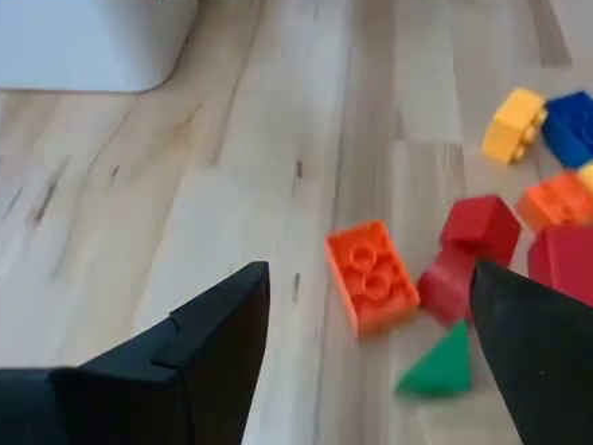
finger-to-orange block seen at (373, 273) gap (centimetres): 10.0
